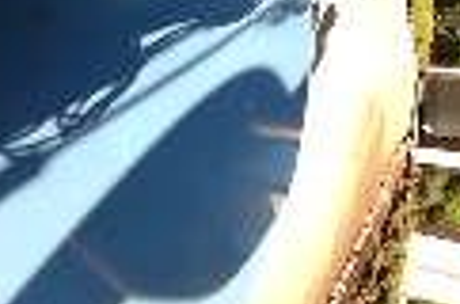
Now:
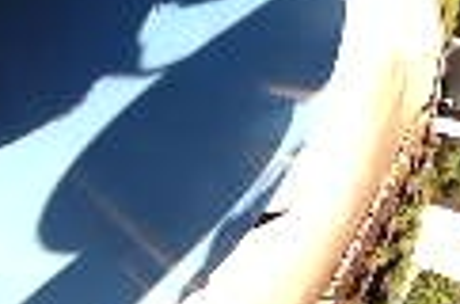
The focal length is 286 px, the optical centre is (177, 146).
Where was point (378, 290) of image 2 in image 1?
out of view
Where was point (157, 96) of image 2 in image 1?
out of view
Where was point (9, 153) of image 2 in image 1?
out of view
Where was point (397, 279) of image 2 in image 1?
out of view
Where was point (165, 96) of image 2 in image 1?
out of view
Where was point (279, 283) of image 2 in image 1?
out of view
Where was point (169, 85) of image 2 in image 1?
out of view
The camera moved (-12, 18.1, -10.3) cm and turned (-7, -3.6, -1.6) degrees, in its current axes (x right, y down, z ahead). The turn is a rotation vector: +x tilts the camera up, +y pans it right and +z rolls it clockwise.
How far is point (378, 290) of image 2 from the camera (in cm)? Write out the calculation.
Same point in image 1: out of view, so can't triangulate
Estimated depth: about 429.4 cm
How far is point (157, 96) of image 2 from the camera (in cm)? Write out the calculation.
Same point in image 1: out of view, so can't triangulate
Estimated depth: about 20.2 cm
